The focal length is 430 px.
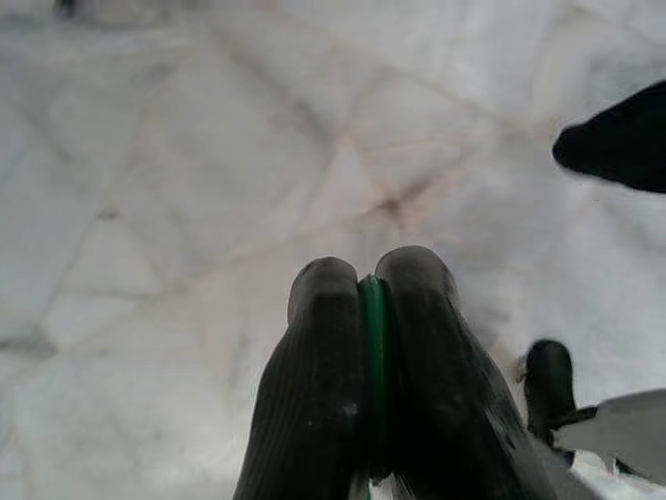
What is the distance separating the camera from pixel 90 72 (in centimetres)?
82.8

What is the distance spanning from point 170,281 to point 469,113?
1.836 feet

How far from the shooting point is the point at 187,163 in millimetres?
747

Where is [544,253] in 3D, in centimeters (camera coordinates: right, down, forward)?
(32.7, 0.6, 66.2)

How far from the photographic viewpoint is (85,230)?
0.720 metres

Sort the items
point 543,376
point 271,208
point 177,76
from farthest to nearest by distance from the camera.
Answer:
point 177,76
point 271,208
point 543,376

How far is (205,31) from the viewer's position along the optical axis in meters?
0.818

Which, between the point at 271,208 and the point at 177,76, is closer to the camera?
the point at 271,208

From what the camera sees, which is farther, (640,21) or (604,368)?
(640,21)

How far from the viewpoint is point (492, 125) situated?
2.284 ft

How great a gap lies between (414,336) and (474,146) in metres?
0.682

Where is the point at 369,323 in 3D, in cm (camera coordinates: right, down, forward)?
(0.5, 1.2, 6.9)

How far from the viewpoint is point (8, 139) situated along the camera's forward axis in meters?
0.816

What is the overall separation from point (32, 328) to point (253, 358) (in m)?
0.352

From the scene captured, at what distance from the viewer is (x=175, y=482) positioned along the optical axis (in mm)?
626

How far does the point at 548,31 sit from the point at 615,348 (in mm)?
567

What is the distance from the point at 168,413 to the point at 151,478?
3.89 inches

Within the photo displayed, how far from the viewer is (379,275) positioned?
83 millimetres

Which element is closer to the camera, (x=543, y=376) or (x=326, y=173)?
(x=543, y=376)

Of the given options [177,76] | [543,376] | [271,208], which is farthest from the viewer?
[177,76]

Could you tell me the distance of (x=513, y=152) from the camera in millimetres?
687

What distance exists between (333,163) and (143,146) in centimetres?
37.7

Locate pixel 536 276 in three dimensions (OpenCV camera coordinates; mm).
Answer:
(312, 42, 657)
